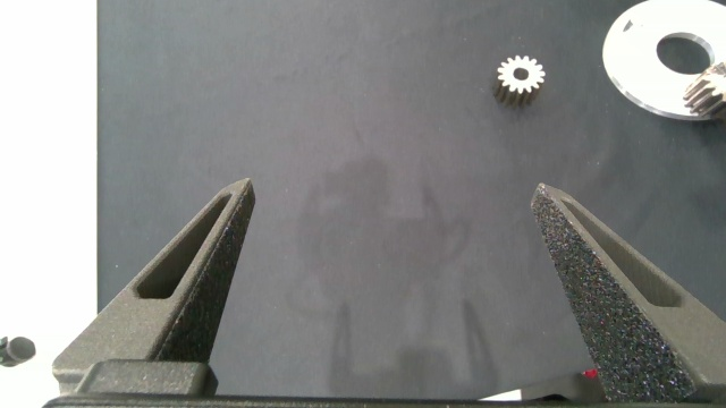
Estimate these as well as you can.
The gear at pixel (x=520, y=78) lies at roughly 0.349 m from the camera.
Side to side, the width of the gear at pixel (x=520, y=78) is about 0.039 m.
